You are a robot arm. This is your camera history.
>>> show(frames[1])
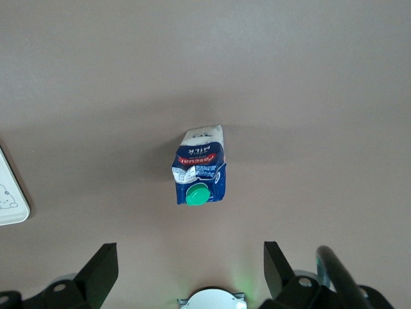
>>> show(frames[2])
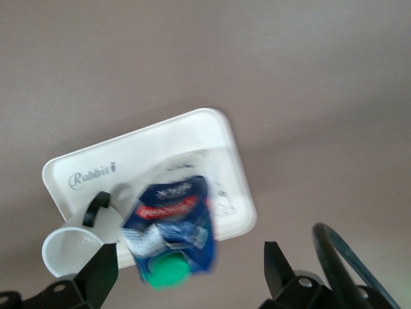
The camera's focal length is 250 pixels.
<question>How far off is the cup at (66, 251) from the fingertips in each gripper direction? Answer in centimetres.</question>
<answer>19.9 to the left, 10.9 down, 20.0 forward</answer>
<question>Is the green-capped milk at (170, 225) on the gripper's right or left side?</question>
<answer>left</answer>
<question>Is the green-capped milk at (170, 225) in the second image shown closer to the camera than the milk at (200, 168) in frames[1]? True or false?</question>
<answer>true</answer>
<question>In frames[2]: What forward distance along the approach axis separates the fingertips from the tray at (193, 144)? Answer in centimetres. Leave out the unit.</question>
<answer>22.4</answer>
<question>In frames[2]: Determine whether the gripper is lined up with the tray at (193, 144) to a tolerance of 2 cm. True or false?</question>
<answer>false</answer>
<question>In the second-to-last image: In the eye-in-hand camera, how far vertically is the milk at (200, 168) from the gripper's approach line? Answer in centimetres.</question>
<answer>2.2 up</answer>
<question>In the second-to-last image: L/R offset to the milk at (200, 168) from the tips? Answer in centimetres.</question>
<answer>0.3 to the right</answer>
